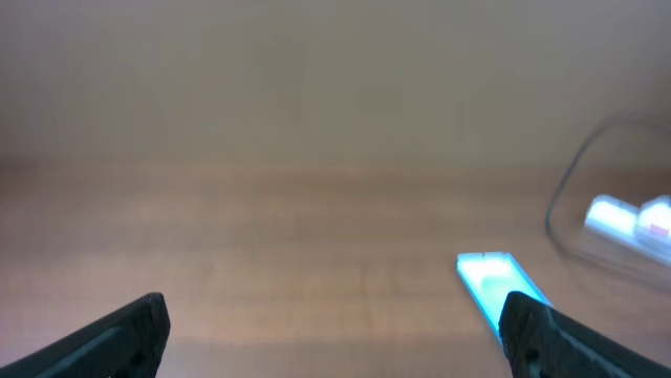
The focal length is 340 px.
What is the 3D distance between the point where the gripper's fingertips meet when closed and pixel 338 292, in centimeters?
27.2

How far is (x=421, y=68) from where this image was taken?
578 mm

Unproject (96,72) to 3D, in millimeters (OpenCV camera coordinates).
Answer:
(-385, -189, 542)

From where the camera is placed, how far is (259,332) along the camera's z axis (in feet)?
1.010

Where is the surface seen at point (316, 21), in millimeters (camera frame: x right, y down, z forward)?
(-31, -264, 530)

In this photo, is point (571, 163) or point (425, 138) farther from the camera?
point (571, 163)

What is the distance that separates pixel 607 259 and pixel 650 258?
6.3 centimetres

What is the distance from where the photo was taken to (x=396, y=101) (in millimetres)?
602

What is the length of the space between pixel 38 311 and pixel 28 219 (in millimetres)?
191

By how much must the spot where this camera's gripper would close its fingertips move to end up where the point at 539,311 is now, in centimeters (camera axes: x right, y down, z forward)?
(4.9, -0.5, -1.7)

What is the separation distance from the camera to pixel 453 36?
556 mm

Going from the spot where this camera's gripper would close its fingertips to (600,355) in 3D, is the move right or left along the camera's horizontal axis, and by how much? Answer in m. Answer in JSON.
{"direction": "right", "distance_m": 0.049}

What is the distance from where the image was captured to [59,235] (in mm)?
415

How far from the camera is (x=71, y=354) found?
6.2 centimetres

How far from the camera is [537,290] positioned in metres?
0.376

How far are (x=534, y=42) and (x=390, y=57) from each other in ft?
0.809

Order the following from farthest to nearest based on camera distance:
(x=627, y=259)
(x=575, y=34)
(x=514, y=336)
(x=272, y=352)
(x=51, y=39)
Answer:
(x=575, y=34)
(x=51, y=39)
(x=627, y=259)
(x=272, y=352)
(x=514, y=336)

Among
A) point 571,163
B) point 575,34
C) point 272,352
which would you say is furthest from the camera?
point 571,163

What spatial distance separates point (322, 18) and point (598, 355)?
1.834 ft

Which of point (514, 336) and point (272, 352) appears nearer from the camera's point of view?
point (514, 336)

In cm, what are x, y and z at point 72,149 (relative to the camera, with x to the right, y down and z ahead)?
(-46.8, -7.2, 59.8)

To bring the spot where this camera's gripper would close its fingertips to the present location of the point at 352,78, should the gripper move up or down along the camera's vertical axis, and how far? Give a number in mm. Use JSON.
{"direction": "up", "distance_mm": 224}

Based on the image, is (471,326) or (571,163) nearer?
(471,326)

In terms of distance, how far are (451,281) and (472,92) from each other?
1.225 ft

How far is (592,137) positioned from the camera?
26.17 inches

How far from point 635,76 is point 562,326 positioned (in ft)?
2.532

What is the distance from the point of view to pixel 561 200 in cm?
57.5
